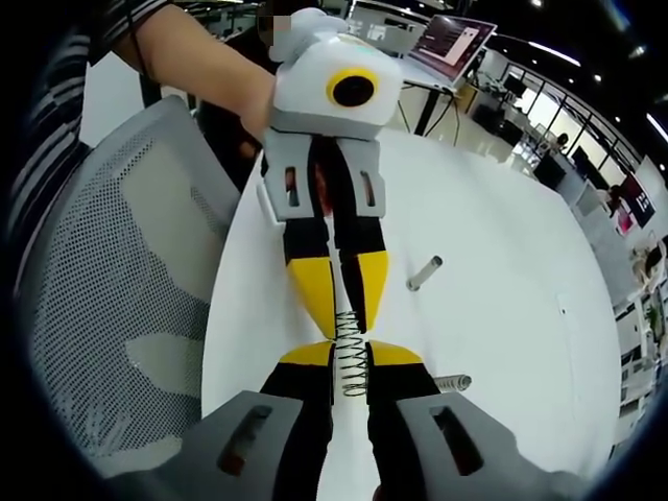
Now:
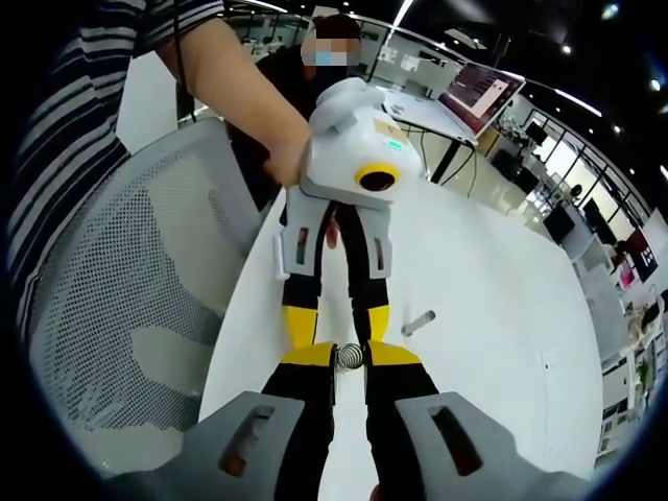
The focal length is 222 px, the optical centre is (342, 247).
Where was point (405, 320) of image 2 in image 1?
[409, 273]
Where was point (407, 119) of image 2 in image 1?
hidden
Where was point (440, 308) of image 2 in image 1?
[445, 253]
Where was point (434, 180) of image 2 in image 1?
[417, 133]
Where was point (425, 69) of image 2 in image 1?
[392, 35]
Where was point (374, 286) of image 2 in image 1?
[364, 224]
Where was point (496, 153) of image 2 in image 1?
[476, 109]
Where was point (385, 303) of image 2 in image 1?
[381, 249]
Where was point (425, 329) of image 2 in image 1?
[433, 278]
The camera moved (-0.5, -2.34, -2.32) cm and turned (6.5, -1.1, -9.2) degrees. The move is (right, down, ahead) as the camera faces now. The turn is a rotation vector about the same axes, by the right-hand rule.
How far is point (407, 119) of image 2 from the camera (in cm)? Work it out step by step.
Match in image 1: hidden, so can't triangulate
Depth ≈ 44.0 cm
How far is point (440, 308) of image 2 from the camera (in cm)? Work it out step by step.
Match in image 1: (445, 253)
Lens distortion: too large to triangulate
Depth ≈ 30.1 cm
